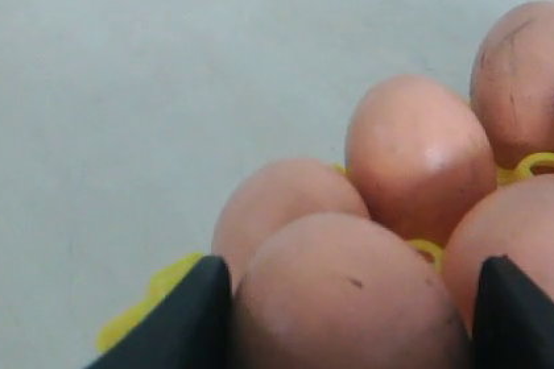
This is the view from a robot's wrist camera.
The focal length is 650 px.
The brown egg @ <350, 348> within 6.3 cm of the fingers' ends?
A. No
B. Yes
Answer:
B
